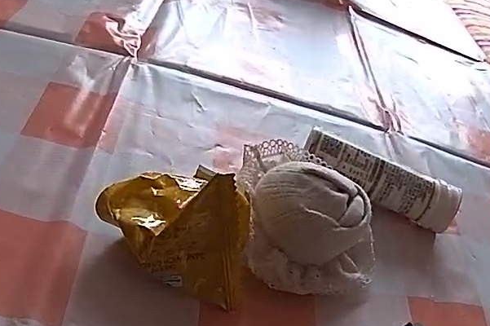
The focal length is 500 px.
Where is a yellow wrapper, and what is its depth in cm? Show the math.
Pixel: (183, 226)
Endpoints: (112, 224), (244, 244)
Span in pixels = sqrt((244 - 112)^2 + (244 - 224)^2) = 134 px
True span ≈ 5.8 cm
Distance = focal length * true span / span in pixels = 500 * 5.8 / 134 = 21.6 cm
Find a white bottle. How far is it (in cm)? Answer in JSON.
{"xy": [406, 192], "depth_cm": 28.7}
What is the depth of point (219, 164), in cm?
29.0
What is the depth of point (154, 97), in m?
0.319
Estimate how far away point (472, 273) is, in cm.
28.6
